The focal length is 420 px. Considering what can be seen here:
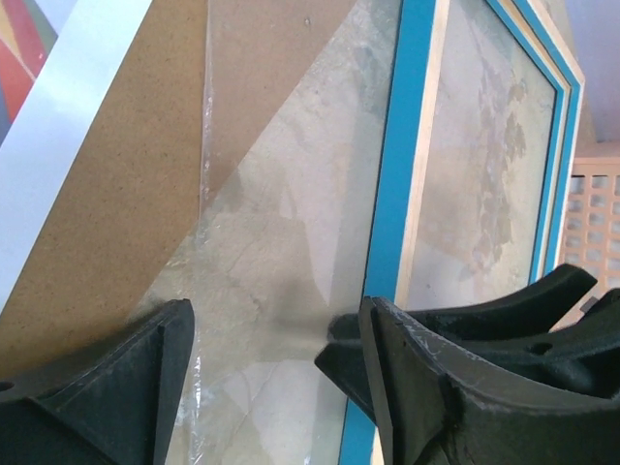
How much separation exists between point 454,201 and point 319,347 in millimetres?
162

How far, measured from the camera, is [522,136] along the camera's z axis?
39.9cm

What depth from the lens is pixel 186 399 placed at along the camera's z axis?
15.8 centimetres

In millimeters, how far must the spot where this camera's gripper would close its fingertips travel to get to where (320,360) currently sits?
63

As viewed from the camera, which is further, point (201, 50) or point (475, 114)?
point (475, 114)

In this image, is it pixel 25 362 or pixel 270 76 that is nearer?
pixel 25 362

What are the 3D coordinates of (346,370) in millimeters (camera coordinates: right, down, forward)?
(15, 56, 169)

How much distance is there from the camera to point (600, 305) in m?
0.188

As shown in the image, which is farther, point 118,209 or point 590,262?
point 590,262

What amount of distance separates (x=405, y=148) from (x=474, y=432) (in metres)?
0.176

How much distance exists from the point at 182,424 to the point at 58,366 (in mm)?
88

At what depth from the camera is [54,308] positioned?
0.391 ft

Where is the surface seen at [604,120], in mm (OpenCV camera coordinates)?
(449, -171, 641)

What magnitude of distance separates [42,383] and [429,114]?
0.206 m

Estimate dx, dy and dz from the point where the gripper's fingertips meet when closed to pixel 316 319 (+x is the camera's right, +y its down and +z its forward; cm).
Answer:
(1.4, 1.7, 6.0)

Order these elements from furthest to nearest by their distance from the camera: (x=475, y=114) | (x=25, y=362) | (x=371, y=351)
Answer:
(x=475, y=114) > (x=371, y=351) > (x=25, y=362)

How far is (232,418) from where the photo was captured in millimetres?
176

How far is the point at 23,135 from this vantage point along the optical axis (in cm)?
10.9

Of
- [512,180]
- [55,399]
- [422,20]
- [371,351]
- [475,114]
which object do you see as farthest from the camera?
[512,180]

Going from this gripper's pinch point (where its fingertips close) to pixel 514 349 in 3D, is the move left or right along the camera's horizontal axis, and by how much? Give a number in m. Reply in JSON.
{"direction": "right", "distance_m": 0.088}

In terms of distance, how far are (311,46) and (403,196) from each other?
8.8cm

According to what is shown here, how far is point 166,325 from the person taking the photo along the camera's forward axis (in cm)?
11.5

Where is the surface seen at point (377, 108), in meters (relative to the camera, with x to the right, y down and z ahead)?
(0.036, -0.067, 0.226)

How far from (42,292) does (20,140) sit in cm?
4.2

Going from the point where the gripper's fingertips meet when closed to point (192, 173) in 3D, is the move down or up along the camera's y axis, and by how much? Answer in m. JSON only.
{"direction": "up", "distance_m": 0.047}

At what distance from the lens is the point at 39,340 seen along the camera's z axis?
0.117 m

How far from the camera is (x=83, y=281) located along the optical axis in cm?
12.5
